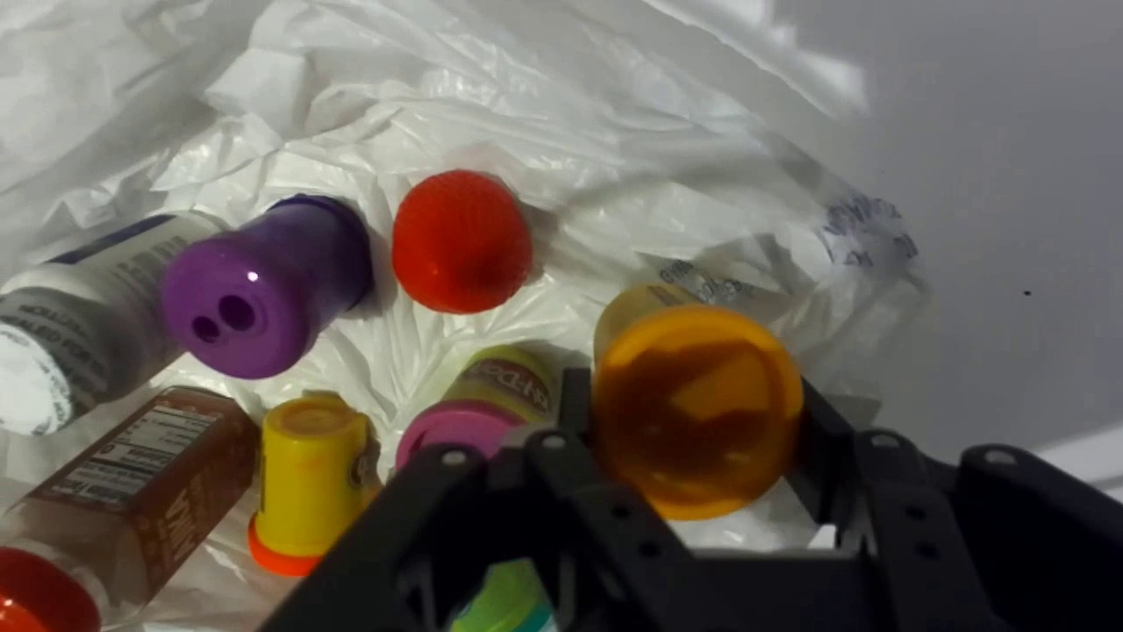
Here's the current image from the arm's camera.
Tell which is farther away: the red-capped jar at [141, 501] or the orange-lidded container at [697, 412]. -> red-capped jar
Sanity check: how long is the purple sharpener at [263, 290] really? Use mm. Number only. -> 66
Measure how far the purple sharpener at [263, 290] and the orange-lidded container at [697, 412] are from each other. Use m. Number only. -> 0.124
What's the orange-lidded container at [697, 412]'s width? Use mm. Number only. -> 46
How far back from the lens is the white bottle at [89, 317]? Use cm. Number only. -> 18.2
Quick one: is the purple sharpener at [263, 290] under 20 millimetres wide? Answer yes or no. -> No
